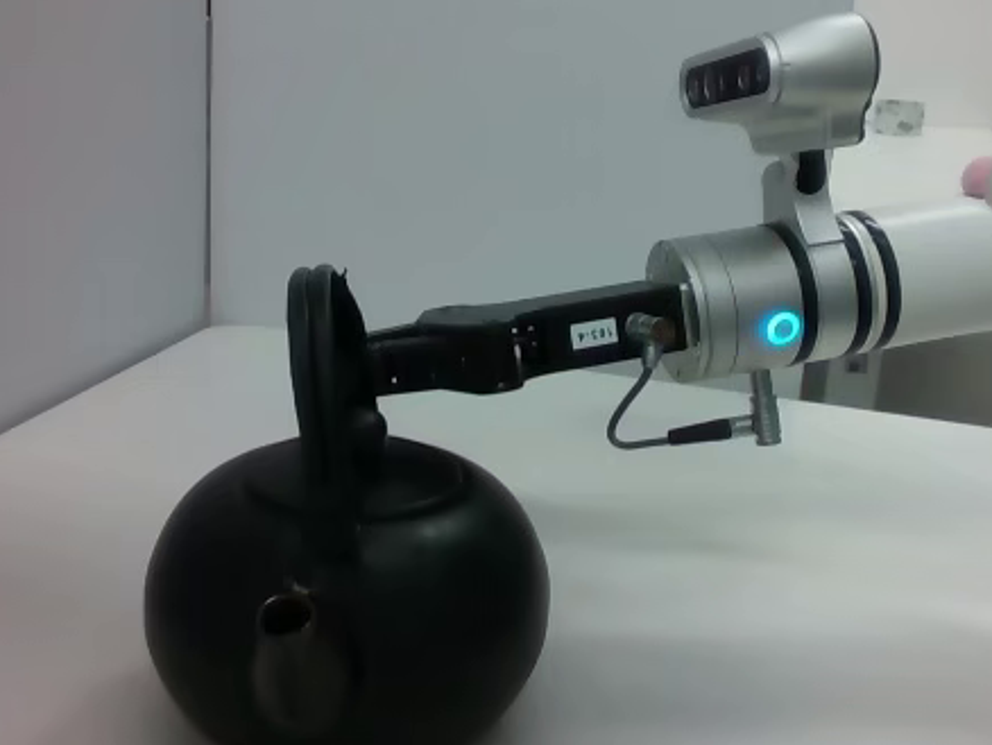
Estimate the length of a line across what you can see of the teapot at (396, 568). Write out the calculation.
Real size ≈ 12.2 cm
Edges: (210, 473), (543, 643)
Apparent size = √((543 - 210)² + (643 - 473)²) = 374 px
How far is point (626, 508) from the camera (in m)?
0.673
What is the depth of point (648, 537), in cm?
64.2
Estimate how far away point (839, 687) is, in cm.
51.9
